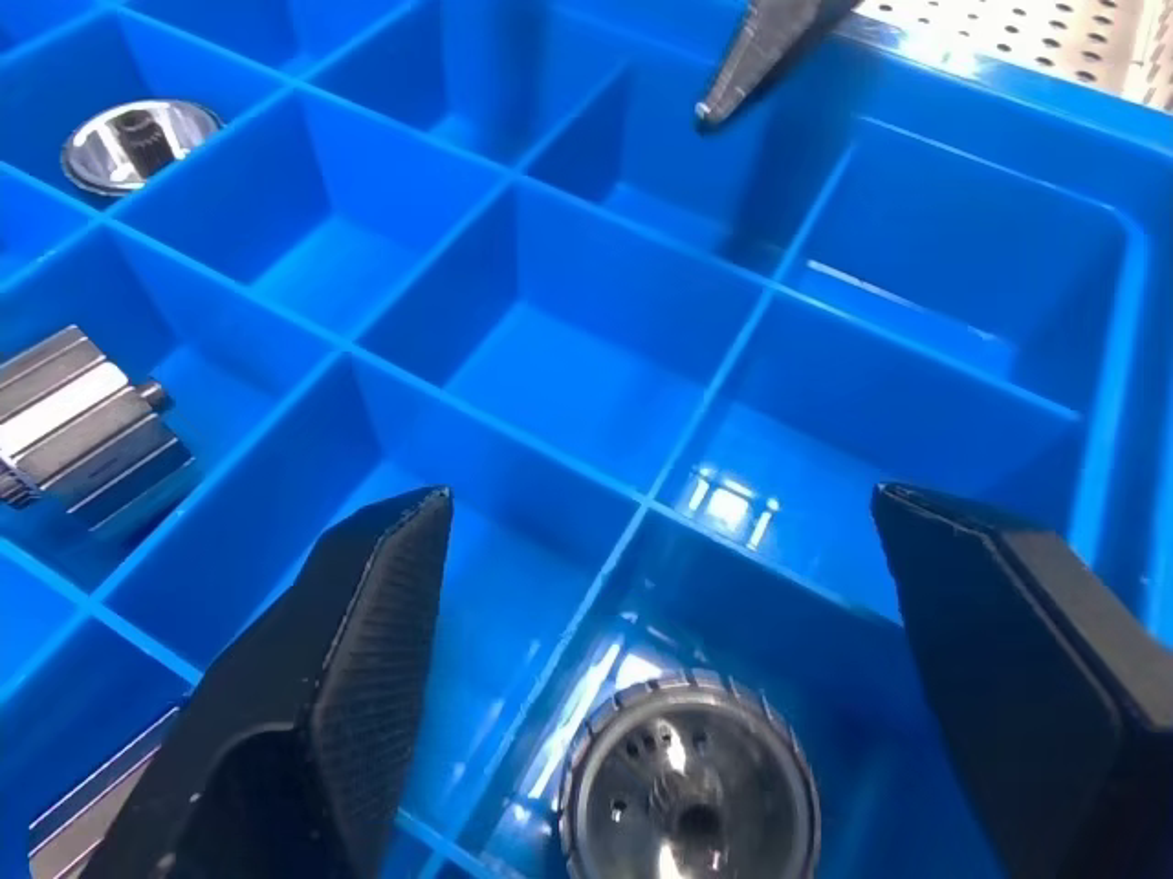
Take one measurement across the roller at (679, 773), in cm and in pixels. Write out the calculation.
True size ≈ 3.5 cm
Opposite edges: (559, 773), (811, 773)
Apparent size = 811 - 559 = 252 px
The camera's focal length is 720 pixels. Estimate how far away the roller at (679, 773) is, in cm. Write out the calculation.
Distance = focal length · true size / apparent size = 720 · 3.5 / 252 = 10.0 cm
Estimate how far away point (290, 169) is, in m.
0.161
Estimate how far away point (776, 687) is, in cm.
12.3
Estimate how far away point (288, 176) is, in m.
0.162
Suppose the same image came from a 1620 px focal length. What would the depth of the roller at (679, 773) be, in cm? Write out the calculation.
Distance = focal length · true size / apparent size = 1620 · 3.5 / 252 = 22.5 cm
